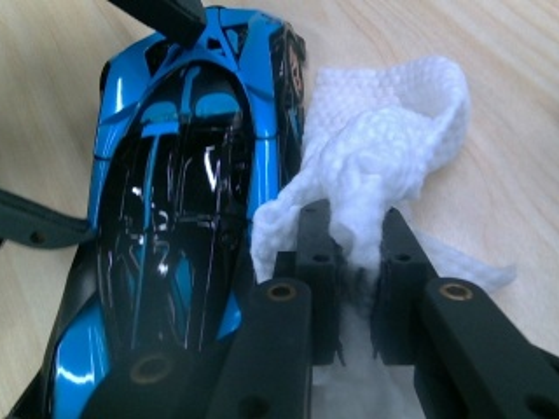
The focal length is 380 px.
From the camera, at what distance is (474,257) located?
0.102 meters

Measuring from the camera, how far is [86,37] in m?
0.183

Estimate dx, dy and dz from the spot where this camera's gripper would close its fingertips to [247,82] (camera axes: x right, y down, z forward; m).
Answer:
(-0.029, -0.045, 0.006)

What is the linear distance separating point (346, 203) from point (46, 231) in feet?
0.244

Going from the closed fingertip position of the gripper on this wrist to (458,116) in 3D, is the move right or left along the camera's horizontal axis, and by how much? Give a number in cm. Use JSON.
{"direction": "right", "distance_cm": 2.6}

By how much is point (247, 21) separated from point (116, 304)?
9.7 centimetres

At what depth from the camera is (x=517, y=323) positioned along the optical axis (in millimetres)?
98

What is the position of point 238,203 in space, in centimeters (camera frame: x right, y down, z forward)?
(-1.0, -0.2, 10.1)

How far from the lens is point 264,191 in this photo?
0.102 metres

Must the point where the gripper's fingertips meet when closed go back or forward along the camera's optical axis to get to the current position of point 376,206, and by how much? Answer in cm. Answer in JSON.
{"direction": "back", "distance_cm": 3.4}

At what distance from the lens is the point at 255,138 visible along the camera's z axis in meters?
0.110

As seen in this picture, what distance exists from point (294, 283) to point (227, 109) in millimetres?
66

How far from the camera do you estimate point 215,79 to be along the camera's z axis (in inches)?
4.73

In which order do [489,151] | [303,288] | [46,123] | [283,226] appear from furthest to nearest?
[46,123] → [489,151] → [283,226] → [303,288]

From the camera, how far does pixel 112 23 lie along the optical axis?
7.11 inches

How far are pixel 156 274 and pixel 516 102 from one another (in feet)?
0.392

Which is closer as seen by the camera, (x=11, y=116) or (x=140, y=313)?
(x=140, y=313)

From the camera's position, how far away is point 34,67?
187 mm

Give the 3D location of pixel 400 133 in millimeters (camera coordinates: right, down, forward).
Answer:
(27, -17, 83)

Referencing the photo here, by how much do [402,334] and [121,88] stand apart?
0.115 m

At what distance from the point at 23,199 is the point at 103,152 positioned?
0.099ft

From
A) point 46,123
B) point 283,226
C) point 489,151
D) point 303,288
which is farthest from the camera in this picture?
point 46,123

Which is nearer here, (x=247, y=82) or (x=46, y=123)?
(x=247, y=82)

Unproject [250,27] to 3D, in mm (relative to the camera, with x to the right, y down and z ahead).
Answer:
(-9, -60, 126)

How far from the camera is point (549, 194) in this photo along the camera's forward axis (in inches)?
4.10

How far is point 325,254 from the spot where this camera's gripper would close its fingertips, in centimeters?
4.1

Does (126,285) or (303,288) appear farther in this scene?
(126,285)
